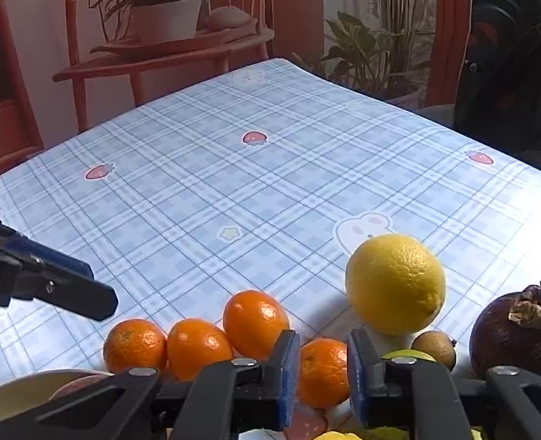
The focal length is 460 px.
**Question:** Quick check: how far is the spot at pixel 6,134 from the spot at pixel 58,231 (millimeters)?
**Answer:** 642 mm.

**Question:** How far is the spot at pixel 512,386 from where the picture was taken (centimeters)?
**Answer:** 7.9 cm.

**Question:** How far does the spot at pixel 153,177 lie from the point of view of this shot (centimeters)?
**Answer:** 41.9 cm.

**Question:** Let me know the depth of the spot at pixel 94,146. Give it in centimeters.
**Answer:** 48.0 cm.

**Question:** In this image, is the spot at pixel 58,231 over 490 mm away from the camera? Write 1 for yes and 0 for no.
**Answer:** 0

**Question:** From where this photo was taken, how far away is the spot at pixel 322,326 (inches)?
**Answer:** 10.7 in.

